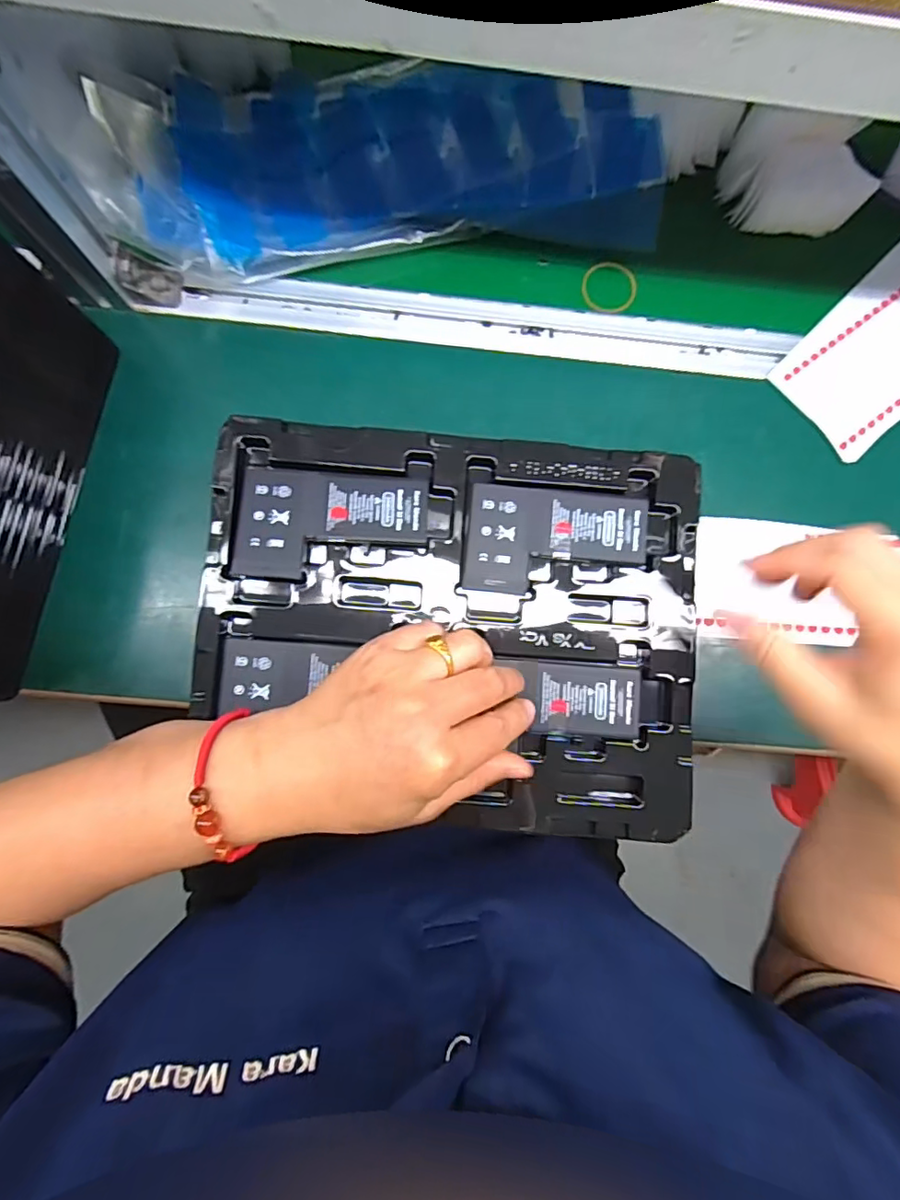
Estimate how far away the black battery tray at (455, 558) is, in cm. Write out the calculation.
Edges: (193, 641), (697, 641)
Physical size ≈ 28.3 cm
Size in pixels = 697 - 193 = 504 px
Focal length ≈ 540 px
Depth = focal length · physical size / size in pixels = 540 · 28.3 / 504 = 30.3 cm
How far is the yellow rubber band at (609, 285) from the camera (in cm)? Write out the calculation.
Edges: (580, 288), (638, 288)
Physical size ≈ 4.8 cm
Size in pixels = 638 - 580 = 58 px
Depth = focal length · physical size / size in pixels = 540 · 4.8 / 58 = 44.7 cm
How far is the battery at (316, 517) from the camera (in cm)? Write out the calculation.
Edges: (233, 520), (427, 536)
Physical size ≈ 10.9 cm
Size in pixels = √((427 - 233)² + (536 - 520)²) = 195 px
Depth = focal length · physical size / size in pixels = 540 · 10.9 / 195 = 30.2 cm
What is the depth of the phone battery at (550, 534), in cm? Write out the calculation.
Edges: (464, 535), (646, 552)
Physical size ≈ 10.6 cm
Size in pixels = √((646 - 464)² + (552 - 535)²) = 183 px
Depth = focal length · physical size / size in pixels = 540 · 10.6 / 183 = 31.3 cm
